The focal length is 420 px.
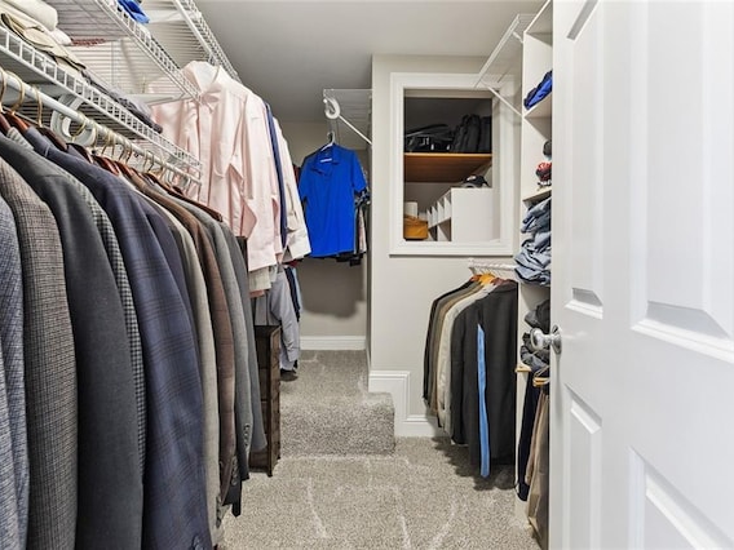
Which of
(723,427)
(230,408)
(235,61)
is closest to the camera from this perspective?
(723,427)

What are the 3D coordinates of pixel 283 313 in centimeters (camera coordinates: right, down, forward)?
(-45, 20, 224)

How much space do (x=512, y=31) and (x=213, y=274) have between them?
1403 mm

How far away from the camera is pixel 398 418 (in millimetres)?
2333

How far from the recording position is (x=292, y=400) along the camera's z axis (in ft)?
7.04

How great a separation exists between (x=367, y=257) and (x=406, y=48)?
4.75ft

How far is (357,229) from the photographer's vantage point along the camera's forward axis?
2791 millimetres

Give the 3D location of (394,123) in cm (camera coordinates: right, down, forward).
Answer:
(15, -83, 229)

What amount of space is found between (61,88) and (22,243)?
24.3 inches

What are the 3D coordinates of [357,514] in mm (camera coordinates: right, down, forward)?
(-37, 907, 1589)

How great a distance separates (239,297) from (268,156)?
0.75 metres

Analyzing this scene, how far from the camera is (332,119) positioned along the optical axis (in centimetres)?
274

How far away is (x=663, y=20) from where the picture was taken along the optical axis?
534 mm

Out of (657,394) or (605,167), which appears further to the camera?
(605,167)

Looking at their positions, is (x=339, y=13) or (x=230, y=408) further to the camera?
(x=339, y=13)

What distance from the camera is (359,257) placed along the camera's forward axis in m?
2.91

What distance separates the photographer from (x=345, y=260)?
111 inches

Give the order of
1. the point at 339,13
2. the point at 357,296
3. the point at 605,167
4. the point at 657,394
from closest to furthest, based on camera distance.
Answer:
the point at 657,394, the point at 605,167, the point at 339,13, the point at 357,296

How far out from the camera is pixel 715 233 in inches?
17.6

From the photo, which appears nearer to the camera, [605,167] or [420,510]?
[605,167]

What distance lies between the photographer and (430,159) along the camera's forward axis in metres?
2.59

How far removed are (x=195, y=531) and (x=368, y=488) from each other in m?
1.30

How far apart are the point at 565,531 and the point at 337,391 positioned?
60.3 inches
